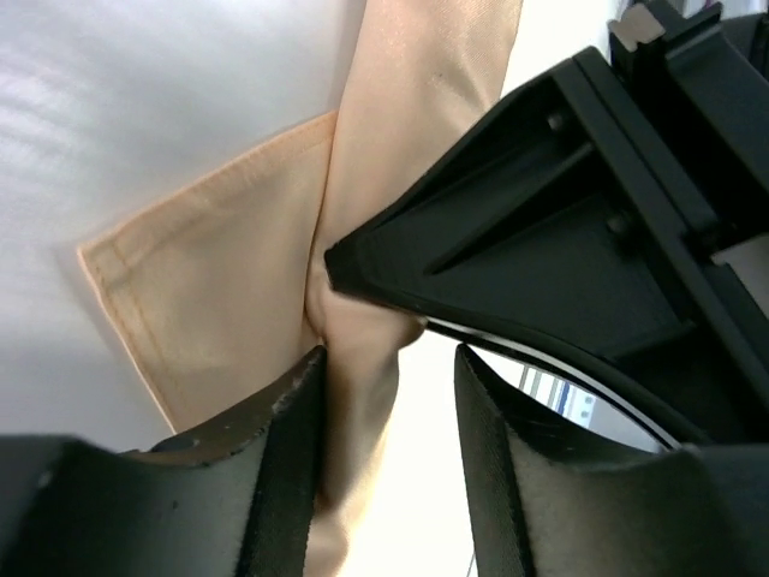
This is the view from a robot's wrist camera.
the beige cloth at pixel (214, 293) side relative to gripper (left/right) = left
